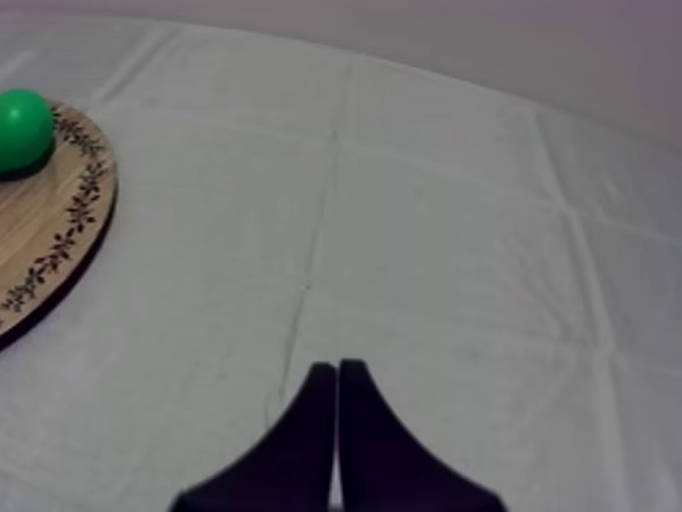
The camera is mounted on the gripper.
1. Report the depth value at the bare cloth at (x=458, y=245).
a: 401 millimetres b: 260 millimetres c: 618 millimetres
a
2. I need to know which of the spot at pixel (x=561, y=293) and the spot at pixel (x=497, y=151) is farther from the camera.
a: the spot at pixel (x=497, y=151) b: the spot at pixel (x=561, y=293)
a
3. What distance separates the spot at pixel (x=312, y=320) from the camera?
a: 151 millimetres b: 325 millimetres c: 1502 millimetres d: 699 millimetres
b
